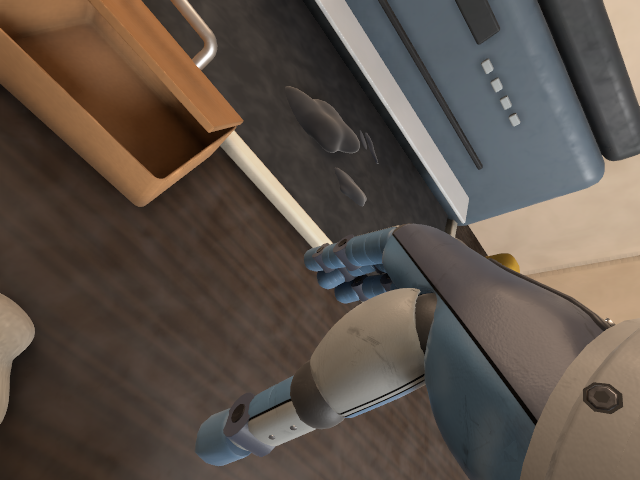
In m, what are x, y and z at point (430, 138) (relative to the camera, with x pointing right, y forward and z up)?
(0.301, 0.849, 0.277)

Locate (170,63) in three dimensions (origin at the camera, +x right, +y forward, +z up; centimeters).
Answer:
(-15.4, 32.2, 18.2)

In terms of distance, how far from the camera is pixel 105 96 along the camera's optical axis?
1.398 ft

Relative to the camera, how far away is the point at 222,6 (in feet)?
1.98

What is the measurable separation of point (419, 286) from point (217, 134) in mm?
473

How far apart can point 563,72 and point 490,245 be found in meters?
2.61

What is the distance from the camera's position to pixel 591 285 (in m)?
2.60

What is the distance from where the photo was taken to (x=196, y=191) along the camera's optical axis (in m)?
0.48

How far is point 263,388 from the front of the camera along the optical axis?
46.8 cm

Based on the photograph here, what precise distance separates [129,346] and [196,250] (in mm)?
148

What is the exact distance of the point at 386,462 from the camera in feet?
1.95

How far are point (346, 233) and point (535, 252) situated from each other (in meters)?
2.95

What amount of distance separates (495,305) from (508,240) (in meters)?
3.33

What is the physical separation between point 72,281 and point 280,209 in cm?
31.6

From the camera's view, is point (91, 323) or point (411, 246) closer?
point (411, 246)

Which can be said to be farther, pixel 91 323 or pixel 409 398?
pixel 409 398

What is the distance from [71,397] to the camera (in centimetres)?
32.4

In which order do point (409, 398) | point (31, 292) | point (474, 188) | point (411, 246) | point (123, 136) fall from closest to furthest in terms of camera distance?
point (411, 246), point (31, 292), point (123, 136), point (409, 398), point (474, 188)

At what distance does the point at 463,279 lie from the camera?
7.5cm

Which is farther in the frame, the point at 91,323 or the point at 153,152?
the point at 153,152

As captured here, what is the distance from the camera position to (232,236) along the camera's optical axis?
0.50 m

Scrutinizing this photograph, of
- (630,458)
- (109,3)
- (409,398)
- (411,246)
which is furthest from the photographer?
(409,398)

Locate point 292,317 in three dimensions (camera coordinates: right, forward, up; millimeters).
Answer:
(-48, 539, -134)
